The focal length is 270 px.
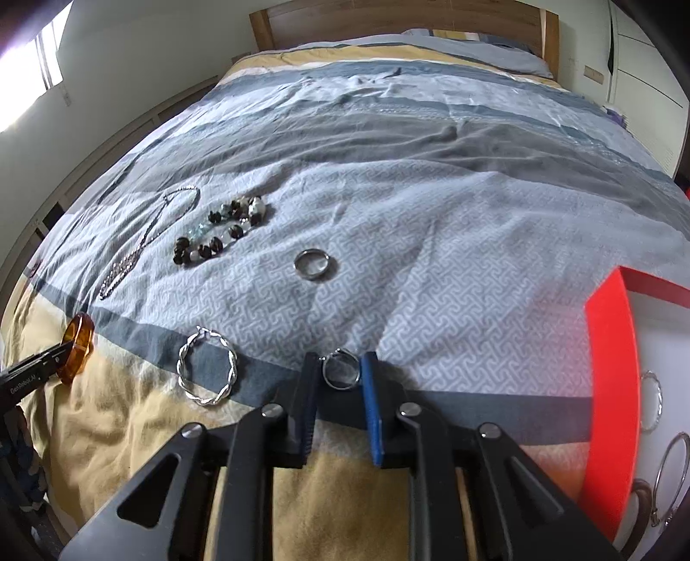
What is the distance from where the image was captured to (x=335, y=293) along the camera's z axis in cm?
13.9

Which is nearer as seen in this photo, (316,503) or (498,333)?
(316,503)

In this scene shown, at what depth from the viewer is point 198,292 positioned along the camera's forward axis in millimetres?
152

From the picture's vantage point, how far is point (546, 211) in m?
0.154

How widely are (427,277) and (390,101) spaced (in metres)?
0.359

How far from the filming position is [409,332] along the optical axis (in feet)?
0.398

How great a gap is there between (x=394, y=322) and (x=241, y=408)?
0.084m

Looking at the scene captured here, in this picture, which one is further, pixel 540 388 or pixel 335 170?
pixel 335 170

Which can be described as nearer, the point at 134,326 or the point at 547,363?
the point at 547,363

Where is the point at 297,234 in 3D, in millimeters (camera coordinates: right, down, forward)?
(-29, -37, 171)

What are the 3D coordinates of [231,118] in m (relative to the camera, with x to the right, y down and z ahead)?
(-0.225, -0.355, 0.427)

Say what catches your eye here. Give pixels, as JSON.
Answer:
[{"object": "small silver ring", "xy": [342, 369]}, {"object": "dark bangle", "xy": [643, 514]}, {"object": "plain ring", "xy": [312, 275]}, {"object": "thin hoop", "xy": [652, 399]}]

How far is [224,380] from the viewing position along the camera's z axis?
0.385 feet

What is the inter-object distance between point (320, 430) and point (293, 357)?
0.122ft

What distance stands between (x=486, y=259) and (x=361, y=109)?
306 mm

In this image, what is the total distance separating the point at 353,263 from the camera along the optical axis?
150 mm

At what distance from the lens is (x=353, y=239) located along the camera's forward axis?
16.1 centimetres

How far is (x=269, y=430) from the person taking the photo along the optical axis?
0.069m
